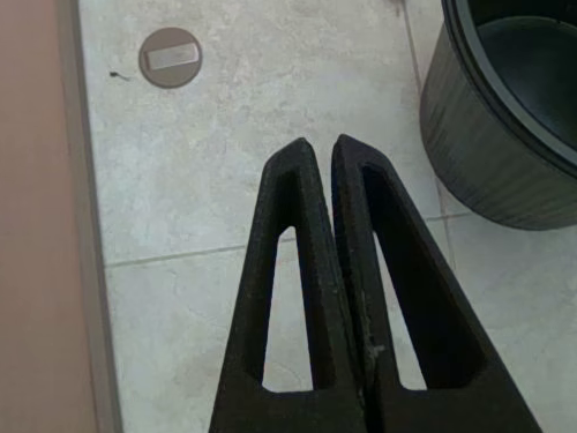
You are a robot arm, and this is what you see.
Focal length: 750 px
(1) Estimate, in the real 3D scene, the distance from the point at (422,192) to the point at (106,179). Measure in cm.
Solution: 28.4 cm.
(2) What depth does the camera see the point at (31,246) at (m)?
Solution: 0.490 m.
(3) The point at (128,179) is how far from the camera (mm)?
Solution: 675 mm.
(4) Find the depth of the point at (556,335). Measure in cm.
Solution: 64.3 cm.
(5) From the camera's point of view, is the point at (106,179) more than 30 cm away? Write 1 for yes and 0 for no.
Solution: 1
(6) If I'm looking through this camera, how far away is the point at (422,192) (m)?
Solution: 0.671 m.
